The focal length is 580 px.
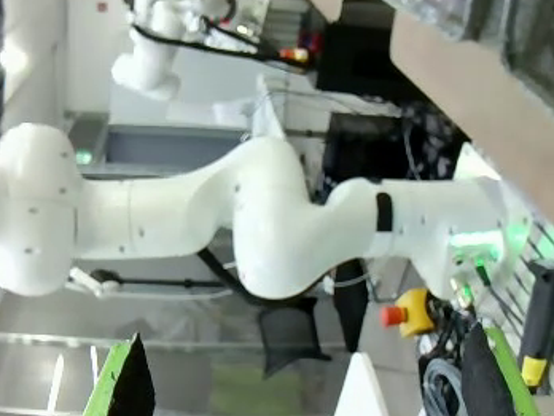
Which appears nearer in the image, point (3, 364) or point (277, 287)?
point (277, 287)

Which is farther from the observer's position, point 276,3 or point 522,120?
point 276,3

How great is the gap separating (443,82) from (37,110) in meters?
4.674

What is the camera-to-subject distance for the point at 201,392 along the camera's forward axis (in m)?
3.384

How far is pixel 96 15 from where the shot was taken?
5.389 m

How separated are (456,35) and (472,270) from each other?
39.0 centimetres

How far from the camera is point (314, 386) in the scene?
352.0 cm

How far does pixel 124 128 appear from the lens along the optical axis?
531.5cm

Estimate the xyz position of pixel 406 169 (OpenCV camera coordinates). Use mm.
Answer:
(666, -194, 2959)

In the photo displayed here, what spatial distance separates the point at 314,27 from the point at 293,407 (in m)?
2.290

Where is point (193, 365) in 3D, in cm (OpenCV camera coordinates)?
(-51.3, 97.9, 352.8)

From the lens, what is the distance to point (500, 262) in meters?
0.807

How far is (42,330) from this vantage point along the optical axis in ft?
11.384

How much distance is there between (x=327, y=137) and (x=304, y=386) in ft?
5.157

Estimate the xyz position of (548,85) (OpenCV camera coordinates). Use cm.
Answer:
(22.8, -10.1, 44.8)

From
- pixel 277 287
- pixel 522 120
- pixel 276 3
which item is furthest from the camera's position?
pixel 276 3

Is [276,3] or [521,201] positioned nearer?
[521,201]

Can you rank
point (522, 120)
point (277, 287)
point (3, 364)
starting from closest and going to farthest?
point (522, 120)
point (277, 287)
point (3, 364)

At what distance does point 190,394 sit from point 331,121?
1.788 meters

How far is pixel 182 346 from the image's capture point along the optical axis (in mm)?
3583

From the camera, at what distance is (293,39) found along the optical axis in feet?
7.203

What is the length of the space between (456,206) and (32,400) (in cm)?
291.4

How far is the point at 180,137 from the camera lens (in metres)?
5.264
